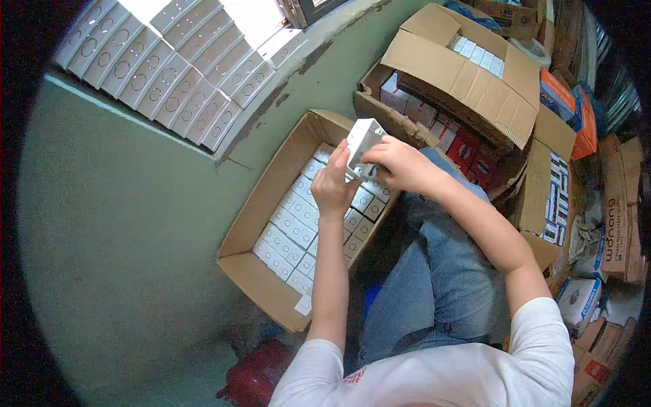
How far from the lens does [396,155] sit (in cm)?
30.8

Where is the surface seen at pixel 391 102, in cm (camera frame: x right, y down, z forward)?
(23.2, -45.1, 77.7)

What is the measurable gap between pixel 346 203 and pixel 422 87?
0.622 m

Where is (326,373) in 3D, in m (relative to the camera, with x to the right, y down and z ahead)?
(-0.016, 0.243, 0.236)

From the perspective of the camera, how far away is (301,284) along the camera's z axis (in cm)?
64.1

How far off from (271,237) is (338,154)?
0.430 metres

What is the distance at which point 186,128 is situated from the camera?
271 millimetres

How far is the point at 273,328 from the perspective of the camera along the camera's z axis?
0.454 meters

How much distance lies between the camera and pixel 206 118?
29.7cm

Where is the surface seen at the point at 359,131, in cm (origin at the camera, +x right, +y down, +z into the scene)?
(4.0, -14.0, 35.7)

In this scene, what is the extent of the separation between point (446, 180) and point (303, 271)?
511mm

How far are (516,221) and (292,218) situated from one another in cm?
85.8

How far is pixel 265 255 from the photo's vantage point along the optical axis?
0.663 m

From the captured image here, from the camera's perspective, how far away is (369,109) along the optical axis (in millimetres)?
658

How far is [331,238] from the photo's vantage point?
40.6 centimetres

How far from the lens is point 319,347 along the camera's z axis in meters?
0.276
